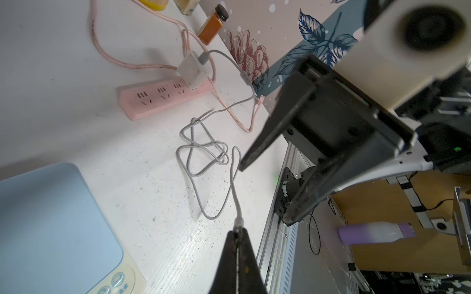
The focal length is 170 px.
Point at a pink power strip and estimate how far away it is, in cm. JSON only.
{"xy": [146, 100], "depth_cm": 28.8}
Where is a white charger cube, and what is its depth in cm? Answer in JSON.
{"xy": [193, 72], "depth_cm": 35.2}
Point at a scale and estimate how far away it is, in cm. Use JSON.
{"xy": [62, 251], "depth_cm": 15.8}
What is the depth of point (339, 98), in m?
0.118
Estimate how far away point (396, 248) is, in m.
0.875
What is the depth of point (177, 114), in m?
0.362
